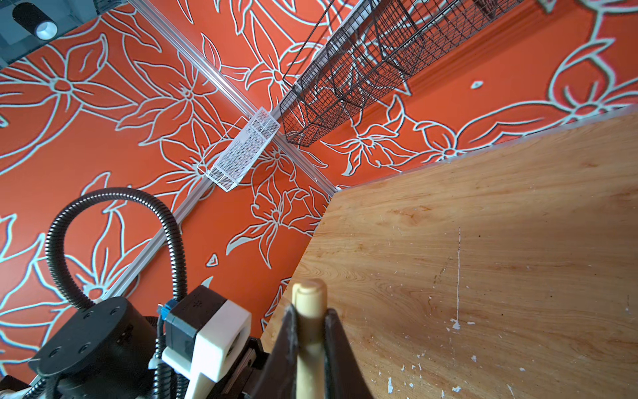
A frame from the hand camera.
Question: What distance separates point x=495, y=99 from the camera? A rough figure will do. Write numbers in words.
Answer: Forty-five centimetres.

Question: Relative to the camera, is point x=210, y=100 farther off than point x=406, y=326? Answer yes or no.
Answer: Yes.

Question: Camera distance of point x=474, y=62? A rough figure will do. Write numbers in words.
Answer: Forty-three centimetres.

Question: Need the farther of point x=382, y=208 and point x=319, y=243 from the camera.
Answer: Point x=319, y=243.

